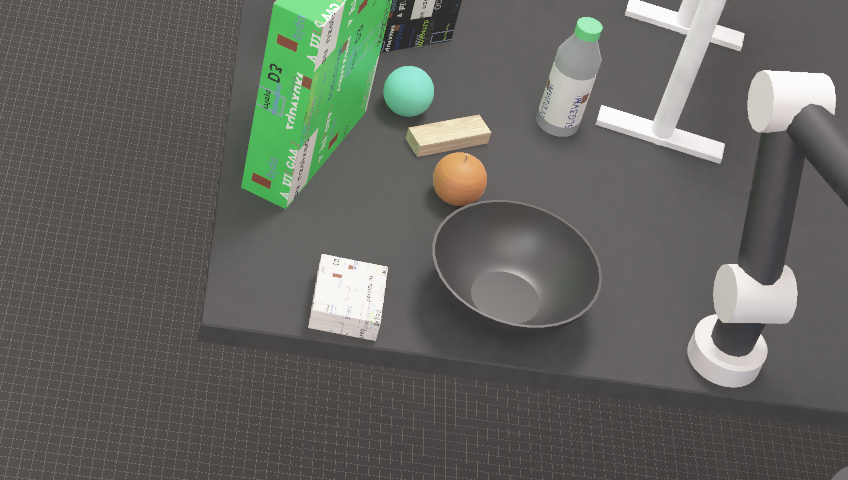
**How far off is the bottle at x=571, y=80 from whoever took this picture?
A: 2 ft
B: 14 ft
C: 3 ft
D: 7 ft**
D

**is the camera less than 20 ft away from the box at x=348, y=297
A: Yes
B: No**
A

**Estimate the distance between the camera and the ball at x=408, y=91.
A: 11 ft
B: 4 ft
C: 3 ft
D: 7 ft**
D

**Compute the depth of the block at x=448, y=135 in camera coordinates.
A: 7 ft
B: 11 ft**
A

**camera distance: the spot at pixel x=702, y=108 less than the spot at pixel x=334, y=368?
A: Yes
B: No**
A

